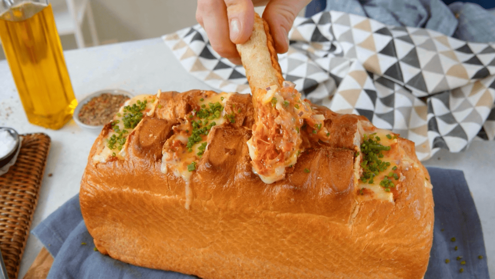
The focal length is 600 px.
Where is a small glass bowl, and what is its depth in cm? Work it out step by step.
Position in the image: (87, 99)
Edge pixels: (77, 124), (118, 88)
Span in pixels = sqrt((118 - 77)^2 + (124 - 88)^2) = 55 px
Physical span: about 5.2 cm
Depth = focal length * physical span / span in pixels = 600 * 5.2 / 55 = 56.7 cm
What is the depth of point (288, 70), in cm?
63.6
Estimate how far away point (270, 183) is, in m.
0.39
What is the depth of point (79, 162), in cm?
56.4
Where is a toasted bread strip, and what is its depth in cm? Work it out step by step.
Position in the image: (275, 109)
Edge pixels: (256, 14), (284, 176)
Span in pixels = sqrt((284 - 256)^2 + (176 - 14)^2) = 164 px
Physical span: about 10.7 cm
Depth = focal length * physical span / span in pixels = 600 * 10.7 / 164 = 39.1 cm
